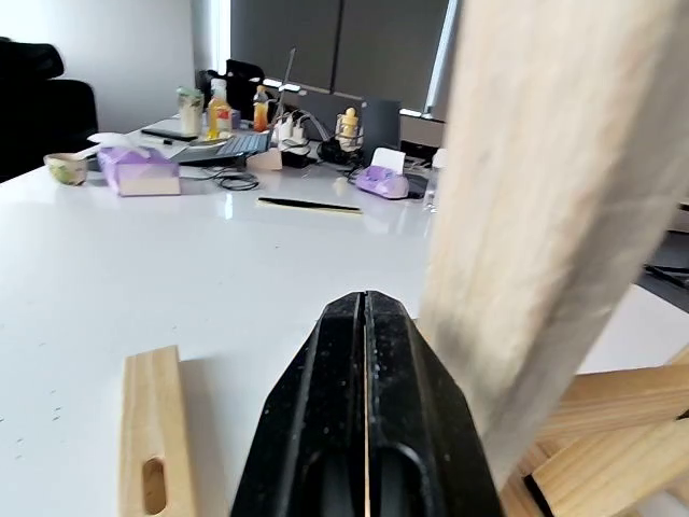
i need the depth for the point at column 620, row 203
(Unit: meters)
0.068 m
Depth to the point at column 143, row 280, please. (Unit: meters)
0.349 m
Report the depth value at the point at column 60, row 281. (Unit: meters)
0.321 m
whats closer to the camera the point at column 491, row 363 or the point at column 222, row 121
the point at column 491, row 363
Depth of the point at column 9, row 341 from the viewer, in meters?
0.246 m
